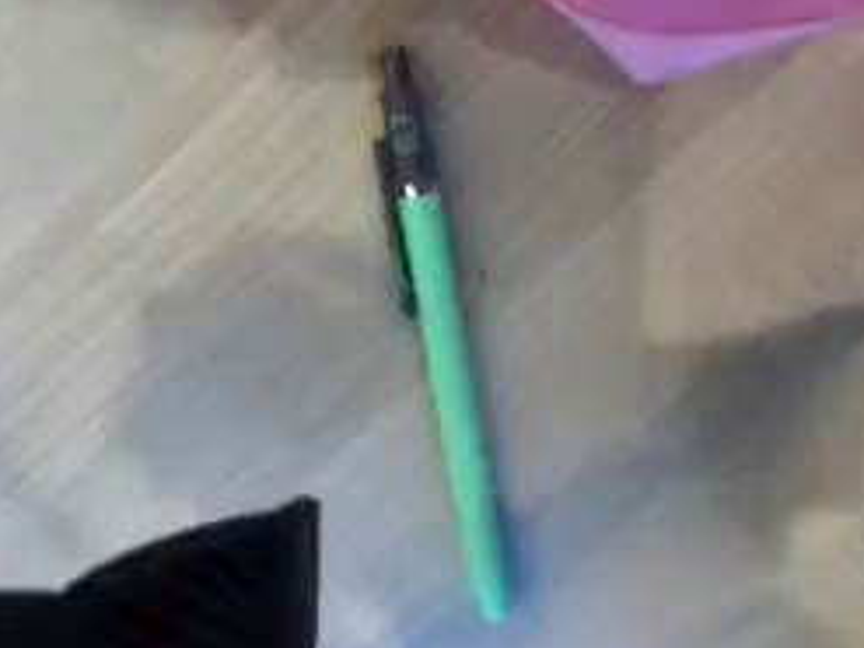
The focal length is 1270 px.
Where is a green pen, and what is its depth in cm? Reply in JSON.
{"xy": [442, 362], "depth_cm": 31.3}
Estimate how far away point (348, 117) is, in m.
0.305
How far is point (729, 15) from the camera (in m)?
0.267
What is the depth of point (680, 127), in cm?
30.5
